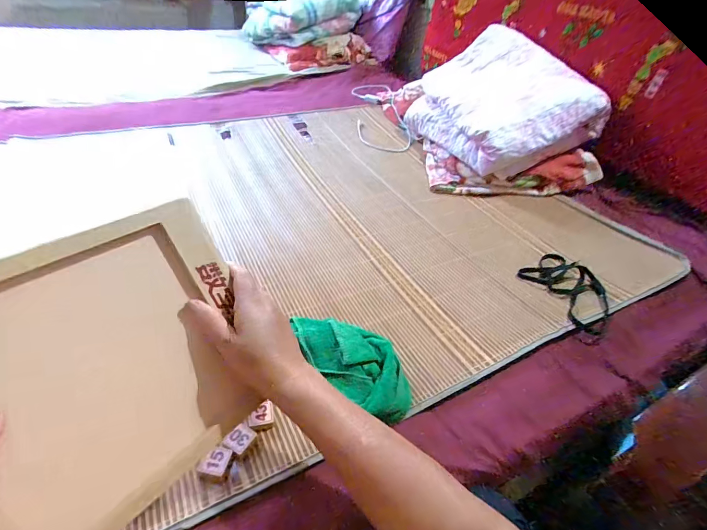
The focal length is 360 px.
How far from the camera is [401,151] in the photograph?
3.516ft

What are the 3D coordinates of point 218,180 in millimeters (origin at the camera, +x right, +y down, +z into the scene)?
(-315, -198, 848)

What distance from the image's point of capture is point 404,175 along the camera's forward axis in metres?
0.967

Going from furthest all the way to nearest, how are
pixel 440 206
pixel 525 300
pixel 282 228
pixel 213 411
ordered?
pixel 440 206 → pixel 282 228 → pixel 525 300 → pixel 213 411

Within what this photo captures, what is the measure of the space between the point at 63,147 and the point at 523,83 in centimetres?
114.0

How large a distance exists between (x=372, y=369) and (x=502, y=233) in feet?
1.603

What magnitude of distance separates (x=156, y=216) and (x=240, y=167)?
593mm

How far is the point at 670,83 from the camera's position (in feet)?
2.626

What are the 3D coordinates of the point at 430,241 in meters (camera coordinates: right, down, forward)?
(0.158, -0.048, 0.750)

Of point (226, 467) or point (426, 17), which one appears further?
point (426, 17)

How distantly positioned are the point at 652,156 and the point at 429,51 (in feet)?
2.898

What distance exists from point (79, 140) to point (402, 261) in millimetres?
833

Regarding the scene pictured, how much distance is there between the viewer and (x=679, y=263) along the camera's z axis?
2.211ft

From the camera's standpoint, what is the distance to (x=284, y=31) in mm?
1574

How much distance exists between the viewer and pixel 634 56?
873 mm

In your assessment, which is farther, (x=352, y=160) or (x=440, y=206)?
(x=352, y=160)

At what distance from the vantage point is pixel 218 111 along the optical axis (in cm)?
119.3

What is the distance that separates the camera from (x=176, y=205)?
14.37 inches

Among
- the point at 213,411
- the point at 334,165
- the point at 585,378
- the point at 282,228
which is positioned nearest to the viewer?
the point at 213,411

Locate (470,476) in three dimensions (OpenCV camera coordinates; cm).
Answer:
(13.9, 25.1, 43.3)

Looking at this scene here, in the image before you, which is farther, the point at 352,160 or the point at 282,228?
the point at 352,160

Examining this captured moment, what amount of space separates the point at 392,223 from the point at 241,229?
317mm

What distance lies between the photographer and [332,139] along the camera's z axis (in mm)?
1075
